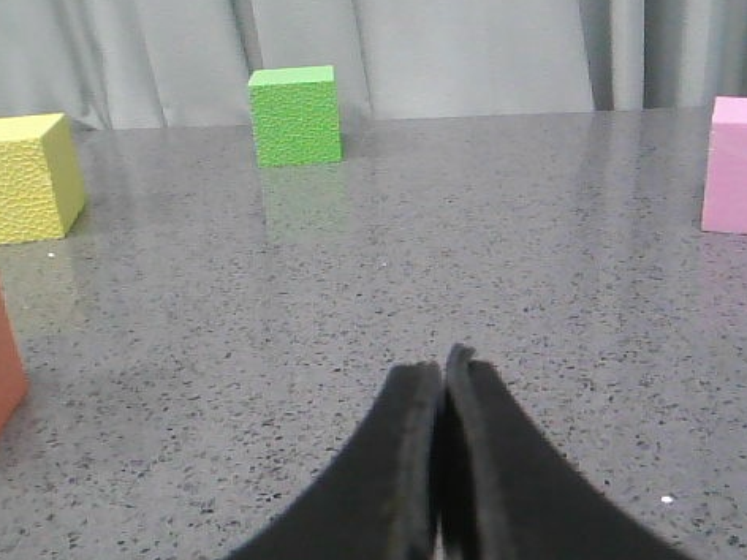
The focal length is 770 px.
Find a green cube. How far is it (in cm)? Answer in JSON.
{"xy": [296, 117], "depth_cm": 55.5}
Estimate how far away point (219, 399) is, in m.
0.29
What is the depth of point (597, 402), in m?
0.28
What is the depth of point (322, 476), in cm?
8.0
